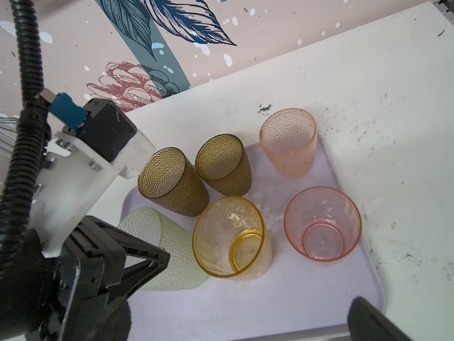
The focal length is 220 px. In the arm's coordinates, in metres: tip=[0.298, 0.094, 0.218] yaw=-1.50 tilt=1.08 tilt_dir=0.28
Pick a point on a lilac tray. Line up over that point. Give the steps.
Lilac tray: pixel (294, 304)
Spot straight below the gripper: (302, 323)
Gap right in the image ~ -0.006 m
Gap up in the image ~ 0.018 m
Image right, in the arm's axes = (cos(yaw), sin(yaw)) = (cos(-1.50), sin(-1.50)) = (0.071, -0.997)
Image up, in the arm's axes = (-sin(yaw), cos(yaw)) = (0.997, 0.071)
Move = gap right * image right + gap up * image up = -0.006 * (0.071, -0.997) + 0.018 * (0.997, 0.071) = (0.018, 0.007) m
Goal = tip + move = (0.298, 0.094) + (0.018, 0.007) = (0.316, 0.101) m
Length of the move = sqrt(0.018**2 + 0.007**2) = 0.019 m
Already lined up (within 0.02 m)? 0.019 < 0.02, so yes
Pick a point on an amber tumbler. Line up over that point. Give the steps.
Amber tumbler: pixel (165, 172)
Spot straight below the gripper: (302, 323)
Gap right in the image ~ -0.174 m
Gap up in the image ~ 0.195 m
Image right, in the arm's axes = (cos(yaw), sin(yaw)) = (cos(-1.50), sin(-1.50)) = (0.071, -0.997)
Image up, in the arm's axes = (-sin(yaw), cos(yaw)) = (0.997, 0.071)
Move = gap right * image right + gap up * image up = -0.174 * (0.071, -0.997) + 0.195 * (0.997, 0.071) = (0.182, 0.187) m
Goal = tip + move = (0.298, 0.094) + (0.182, 0.187) = (0.480, 0.281) m
Length of the move = sqrt(0.182**2 + 0.187**2) = 0.261 m
Already lined up (within 0.02 m)? 0.261 >= 0.02, so no
